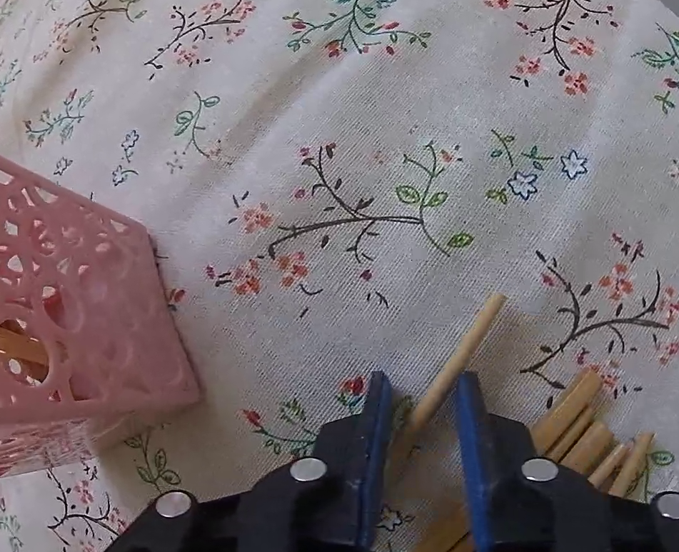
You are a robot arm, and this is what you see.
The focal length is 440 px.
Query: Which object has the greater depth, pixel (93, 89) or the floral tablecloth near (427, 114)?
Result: Pixel (93, 89)
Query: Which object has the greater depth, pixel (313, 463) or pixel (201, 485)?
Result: Pixel (201, 485)
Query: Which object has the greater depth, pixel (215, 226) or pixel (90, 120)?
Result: Pixel (90, 120)
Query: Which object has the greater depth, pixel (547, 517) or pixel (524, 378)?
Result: Pixel (524, 378)
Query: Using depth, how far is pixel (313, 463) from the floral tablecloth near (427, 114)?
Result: 109 millimetres
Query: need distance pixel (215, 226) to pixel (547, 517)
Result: 129 millimetres
